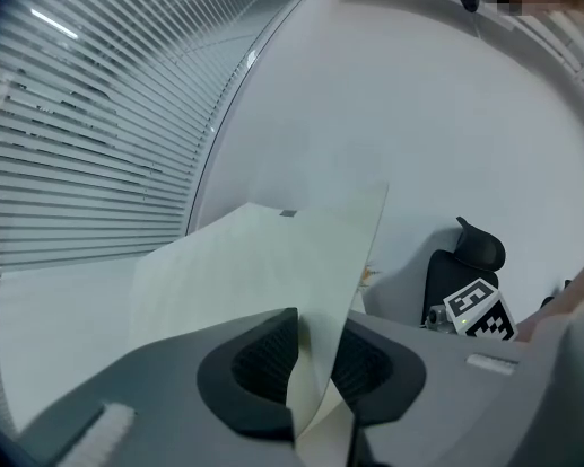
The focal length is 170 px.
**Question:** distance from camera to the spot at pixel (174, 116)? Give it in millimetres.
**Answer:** 352 millimetres.

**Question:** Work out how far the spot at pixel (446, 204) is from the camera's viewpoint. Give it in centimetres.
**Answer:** 52.9 centimetres.

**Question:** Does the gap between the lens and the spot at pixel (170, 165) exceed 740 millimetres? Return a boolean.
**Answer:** False

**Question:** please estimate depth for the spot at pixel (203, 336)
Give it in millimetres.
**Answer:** 70 millimetres.

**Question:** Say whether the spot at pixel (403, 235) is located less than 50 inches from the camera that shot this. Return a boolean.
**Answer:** True

